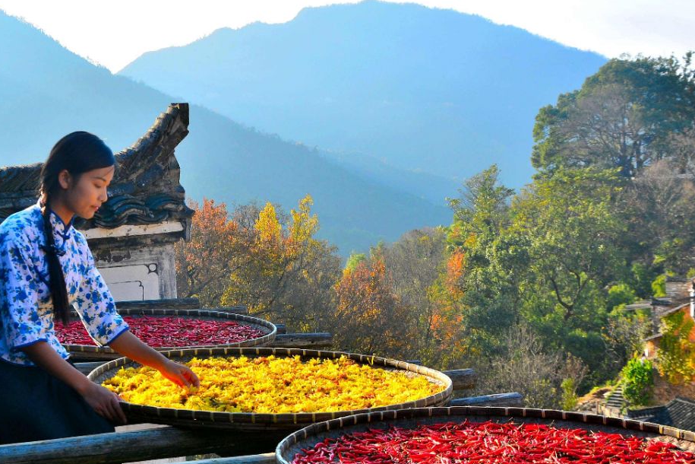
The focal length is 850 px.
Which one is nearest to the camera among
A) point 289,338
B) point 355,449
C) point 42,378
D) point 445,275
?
point 355,449

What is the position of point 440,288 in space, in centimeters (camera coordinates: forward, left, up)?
(4216, -463, -281)

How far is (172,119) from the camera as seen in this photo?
9.13 meters

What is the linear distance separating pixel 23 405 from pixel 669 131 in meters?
48.4

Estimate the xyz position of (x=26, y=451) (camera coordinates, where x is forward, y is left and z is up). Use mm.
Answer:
(2571, 977, -666)

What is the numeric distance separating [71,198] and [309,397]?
1.12 metres

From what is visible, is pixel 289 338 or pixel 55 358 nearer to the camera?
pixel 55 358

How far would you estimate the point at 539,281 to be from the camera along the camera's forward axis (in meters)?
36.4

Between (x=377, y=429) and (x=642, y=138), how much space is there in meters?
48.6

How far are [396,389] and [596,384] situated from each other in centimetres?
3114

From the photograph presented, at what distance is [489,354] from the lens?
33.9m

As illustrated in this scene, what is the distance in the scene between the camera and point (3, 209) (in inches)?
302

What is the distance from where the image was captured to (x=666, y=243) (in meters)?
37.9

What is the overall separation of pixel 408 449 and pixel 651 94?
50686mm

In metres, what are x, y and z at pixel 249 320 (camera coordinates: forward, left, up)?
(5.53, 0.64, -0.58)

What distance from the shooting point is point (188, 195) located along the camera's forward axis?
7028cm

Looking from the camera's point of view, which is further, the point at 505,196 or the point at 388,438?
the point at 505,196

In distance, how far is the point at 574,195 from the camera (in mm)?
42531

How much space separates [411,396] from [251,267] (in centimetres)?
2612

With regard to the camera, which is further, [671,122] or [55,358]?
[671,122]

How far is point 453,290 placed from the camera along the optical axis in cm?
4178

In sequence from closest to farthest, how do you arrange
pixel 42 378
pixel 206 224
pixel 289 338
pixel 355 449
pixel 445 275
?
pixel 355 449
pixel 42 378
pixel 289 338
pixel 206 224
pixel 445 275

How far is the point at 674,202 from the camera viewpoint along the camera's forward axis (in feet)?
130
